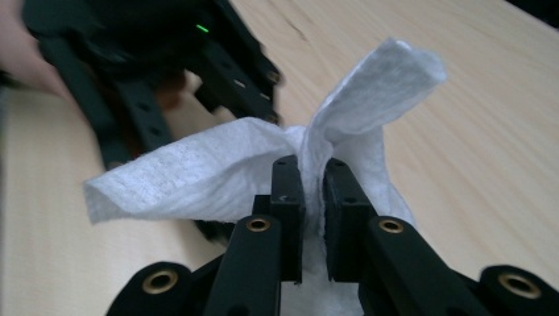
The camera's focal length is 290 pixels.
Looking through the camera, the wipe at column 218, row 163 is about 9.1 cm away.
The distance from the camera to the spot at column 143, row 221 is 17.2 cm.
The estimated depth of the spot at column 518, row 28 from the camera is 37.0 cm.
In terms of distance to the camera, between the spot at column 162, row 127 and the spot at column 447, row 145 the larger belongs to the spot at column 447, row 145.
The distance of the wipe at column 218, row 163 from the spot at column 342, row 281 is about 5.0 cm.
Along the camera's viewing axis, the spot at column 216, row 191 is 9.1 cm out.
Seen from the camera, the spot at column 342, row 281 lies at a depth of 7.5 cm.
The spot at column 195, row 250 appears at a camera distance of 16.5 cm.
